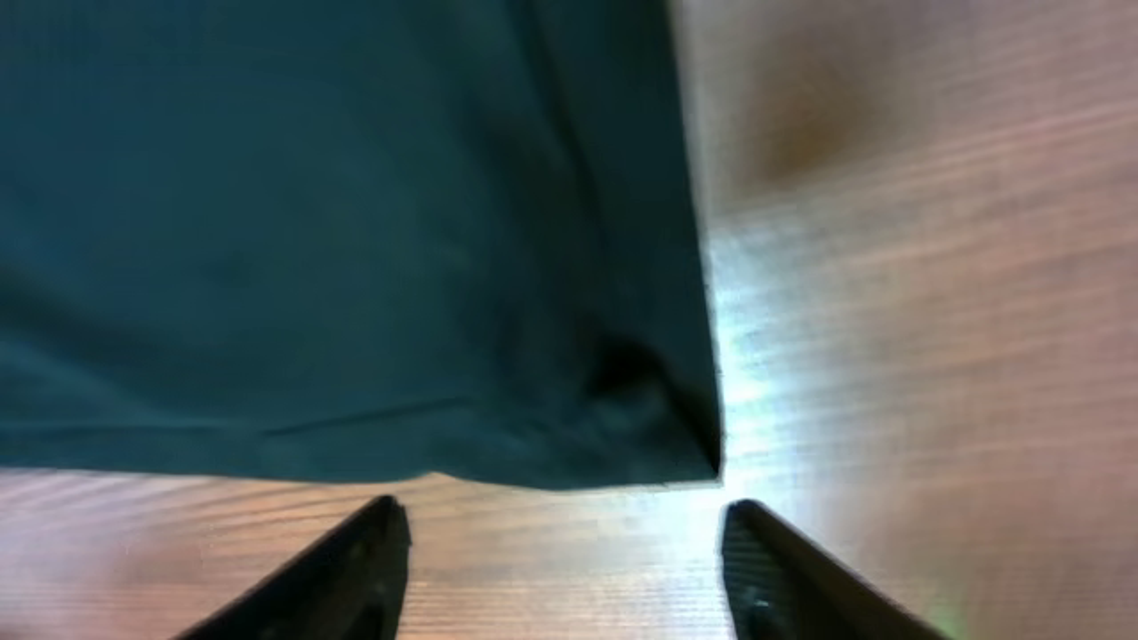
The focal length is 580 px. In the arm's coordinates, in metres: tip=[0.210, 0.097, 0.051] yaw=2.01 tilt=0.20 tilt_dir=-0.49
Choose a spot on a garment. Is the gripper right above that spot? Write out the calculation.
Garment: at (352, 283)
Going straight down, the gripper lands at: (603, 328)
Offset right in the picture ~ -0.069 m
Offset up in the picture ~ 0.007 m
Picture right, in the arm's axes = (cos(yaw), sin(yaw)) = (cos(2.01), sin(2.01)) = (-0.425, 0.905)
Picture up, in the arm's axes = (-sin(yaw), cos(yaw)) = (-0.905, -0.425)
Move = offset right * picture right + offset up * picture up = -0.069 * (-0.425, 0.905) + 0.007 * (-0.905, -0.425) = (0.023, -0.065) m
Target = tip + move = (0.210, 0.097) + (0.023, -0.065) = (0.233, 0.032) m
Distance to move = sqrt(0.023**2 + (-0.065)**2) = 0.069 m
Lined up (within 0.02 m)? 0.069 >= 0.02, so no
